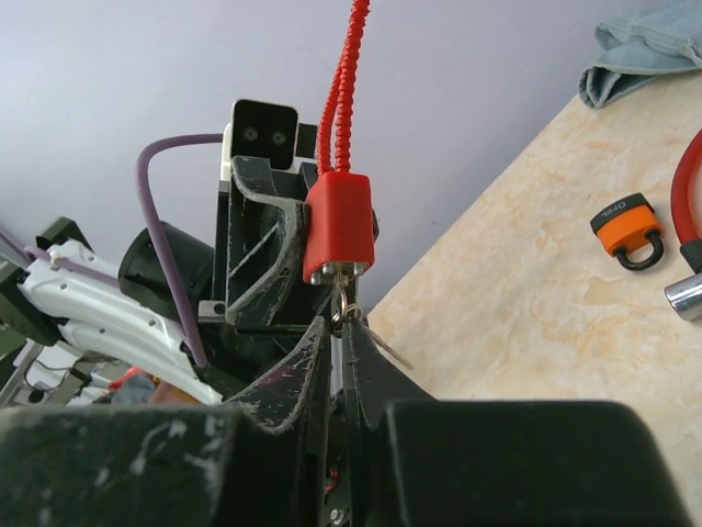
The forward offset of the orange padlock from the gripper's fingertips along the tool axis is 166 mm.
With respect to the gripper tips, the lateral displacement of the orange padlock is 229 mm to the right.
